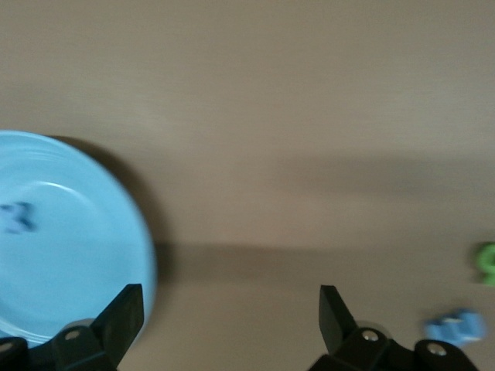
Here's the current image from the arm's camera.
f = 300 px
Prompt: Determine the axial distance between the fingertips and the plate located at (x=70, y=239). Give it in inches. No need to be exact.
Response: 3 in.

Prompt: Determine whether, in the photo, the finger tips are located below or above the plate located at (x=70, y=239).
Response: Below.

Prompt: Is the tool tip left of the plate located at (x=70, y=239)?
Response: No.

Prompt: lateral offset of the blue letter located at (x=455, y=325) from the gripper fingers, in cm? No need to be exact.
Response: Right by 17 cm.

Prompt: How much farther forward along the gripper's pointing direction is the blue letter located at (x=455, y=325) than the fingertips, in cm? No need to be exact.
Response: 7 cm.

